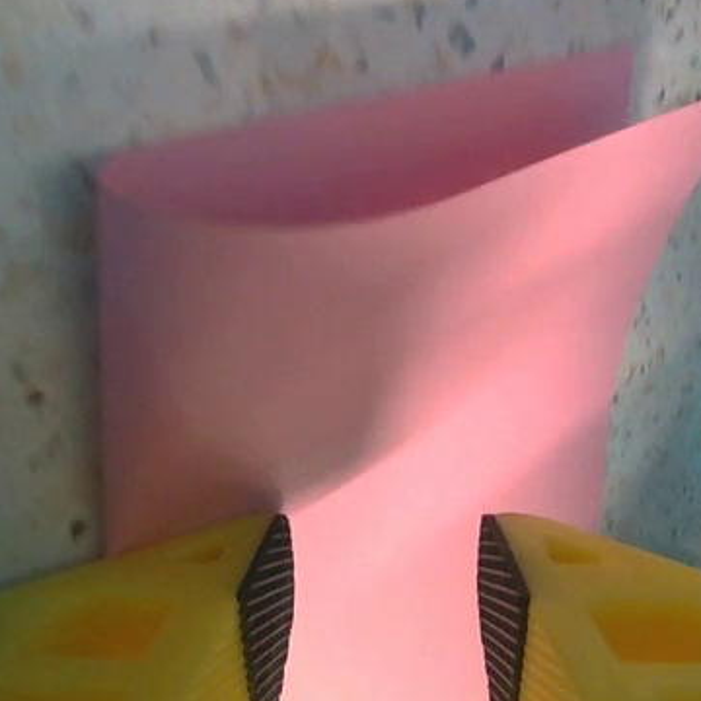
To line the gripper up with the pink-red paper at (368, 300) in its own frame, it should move 0.2 cm left and 2.9 cm up.
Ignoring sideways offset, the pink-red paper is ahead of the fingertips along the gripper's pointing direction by 1.1 cm.
